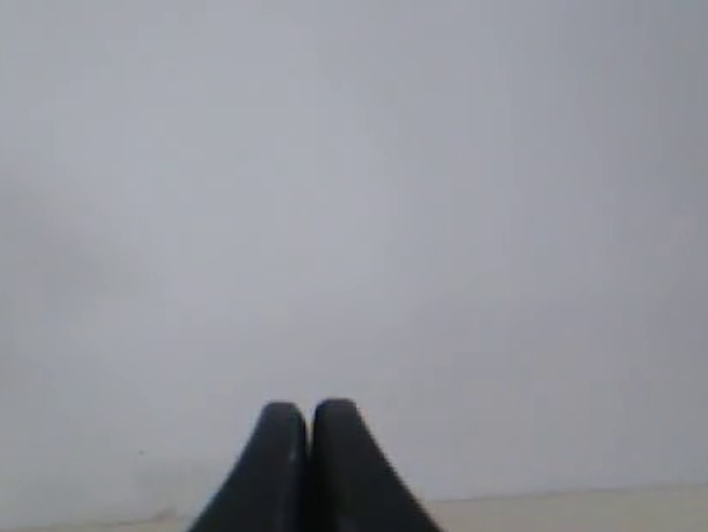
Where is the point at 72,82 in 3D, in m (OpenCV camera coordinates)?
(-0.217, -0.141, 0.635)

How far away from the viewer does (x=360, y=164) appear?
0.652 m

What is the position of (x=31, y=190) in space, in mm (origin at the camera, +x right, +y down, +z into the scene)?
(-259, -61, 665)

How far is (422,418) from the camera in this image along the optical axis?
72.7 centimetres

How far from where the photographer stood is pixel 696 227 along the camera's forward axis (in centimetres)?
66.2

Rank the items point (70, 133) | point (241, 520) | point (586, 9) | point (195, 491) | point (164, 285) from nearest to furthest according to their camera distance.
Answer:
point (241, 520), point (586, 9), point (70, 133), point (164, 285), point (195, 491)

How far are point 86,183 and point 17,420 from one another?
23.1 cm

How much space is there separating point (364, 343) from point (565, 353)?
0.539 feet

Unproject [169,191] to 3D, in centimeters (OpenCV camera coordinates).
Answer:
(-14.7, -5.9, 66.2)

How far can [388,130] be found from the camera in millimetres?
642

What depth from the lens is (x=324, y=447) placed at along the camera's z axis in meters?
0.101

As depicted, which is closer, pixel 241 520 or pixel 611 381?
pixel 241 520

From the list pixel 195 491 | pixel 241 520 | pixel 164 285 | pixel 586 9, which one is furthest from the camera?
pixel 195 491

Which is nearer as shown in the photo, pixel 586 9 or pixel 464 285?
pixel 586 9

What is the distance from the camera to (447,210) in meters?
0.663

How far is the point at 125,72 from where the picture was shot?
631mm

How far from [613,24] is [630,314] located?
228 mm

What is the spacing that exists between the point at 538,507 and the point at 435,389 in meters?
0.133

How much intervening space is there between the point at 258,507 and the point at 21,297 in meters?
0.666

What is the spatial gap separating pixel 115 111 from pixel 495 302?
338 mm

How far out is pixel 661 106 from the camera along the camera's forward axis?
2.068 ft

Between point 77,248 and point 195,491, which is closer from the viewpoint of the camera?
point 77,248

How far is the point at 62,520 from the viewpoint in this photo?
772 millimetres
